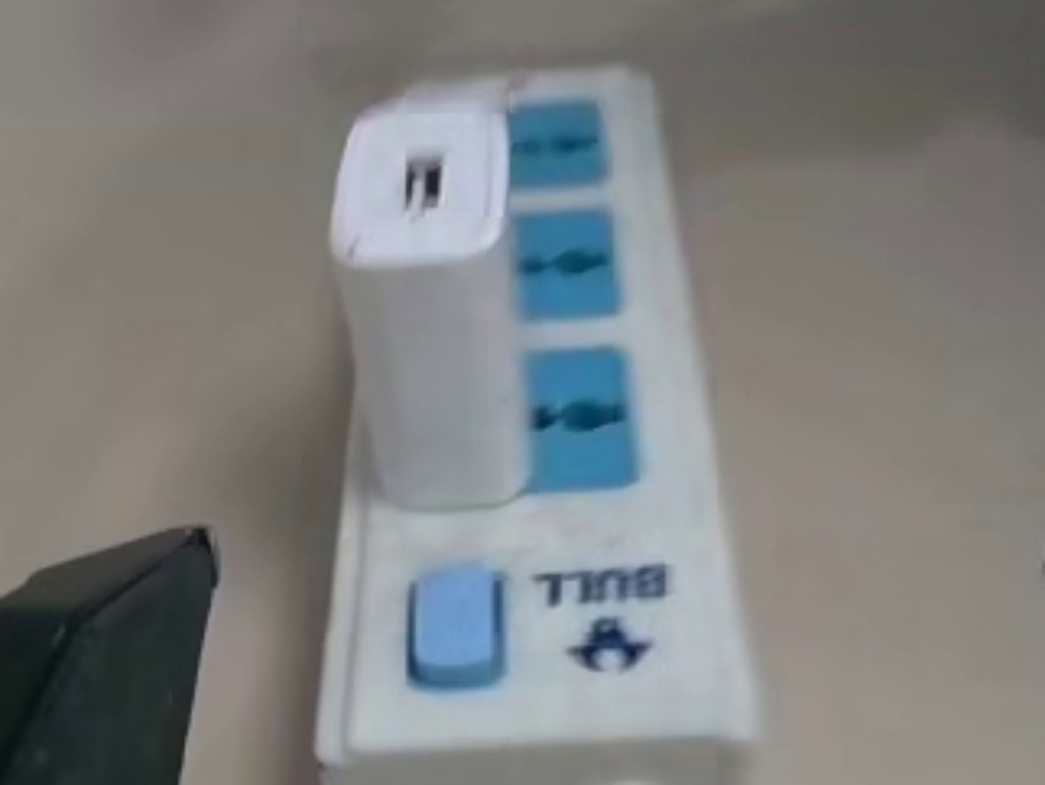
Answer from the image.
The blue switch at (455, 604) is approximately 1 centimeter in width.
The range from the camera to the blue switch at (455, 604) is 16 centimeters.
